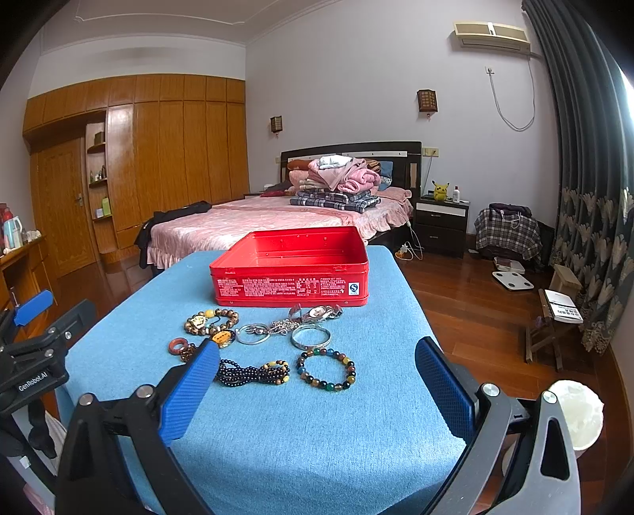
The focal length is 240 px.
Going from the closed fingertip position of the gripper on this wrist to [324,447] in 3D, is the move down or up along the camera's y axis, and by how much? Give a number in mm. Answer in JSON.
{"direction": "down", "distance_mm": 105}

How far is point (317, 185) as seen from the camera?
1.626m

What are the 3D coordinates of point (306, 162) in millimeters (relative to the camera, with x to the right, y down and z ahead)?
(-100, -965, 2027)

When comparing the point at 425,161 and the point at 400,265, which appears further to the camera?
the point at 425,161

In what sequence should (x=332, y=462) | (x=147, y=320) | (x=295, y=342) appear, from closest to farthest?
(x=332, y=462)
(x=295, y=342)
(x=147, y=320)

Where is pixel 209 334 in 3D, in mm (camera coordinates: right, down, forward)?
(-149, 89, 306)

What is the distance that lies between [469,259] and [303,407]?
2145 millimetres

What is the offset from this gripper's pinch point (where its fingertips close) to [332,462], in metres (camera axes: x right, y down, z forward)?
(0.010, 0.111, 0.015)

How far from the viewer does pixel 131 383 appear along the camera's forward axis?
0.204 metres

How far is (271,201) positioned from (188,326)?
205.6 cm

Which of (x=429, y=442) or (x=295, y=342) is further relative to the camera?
(x=295, y=342)

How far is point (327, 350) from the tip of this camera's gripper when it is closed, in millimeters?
149

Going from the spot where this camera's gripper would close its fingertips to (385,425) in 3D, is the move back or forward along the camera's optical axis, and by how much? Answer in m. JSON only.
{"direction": "forward", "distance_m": 0.043}

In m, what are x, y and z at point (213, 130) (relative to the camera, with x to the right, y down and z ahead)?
(-1.589, -2.144, 3.034)

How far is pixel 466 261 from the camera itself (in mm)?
1837

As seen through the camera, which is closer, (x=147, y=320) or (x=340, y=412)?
(x=340, y=412)

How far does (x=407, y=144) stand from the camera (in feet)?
7.055

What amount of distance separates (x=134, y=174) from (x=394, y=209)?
3106mm

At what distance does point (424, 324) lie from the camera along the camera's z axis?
304 millimetres

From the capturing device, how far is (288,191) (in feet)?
8.595

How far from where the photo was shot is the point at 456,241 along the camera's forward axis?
184.9 centimetres

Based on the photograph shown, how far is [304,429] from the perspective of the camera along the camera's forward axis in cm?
17.6

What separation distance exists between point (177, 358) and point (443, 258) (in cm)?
209.2

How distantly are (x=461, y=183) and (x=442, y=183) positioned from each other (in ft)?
0.650

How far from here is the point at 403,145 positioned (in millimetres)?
2178

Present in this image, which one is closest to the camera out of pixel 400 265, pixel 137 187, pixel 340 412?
pixel 340 412

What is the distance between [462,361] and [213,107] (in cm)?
418.3
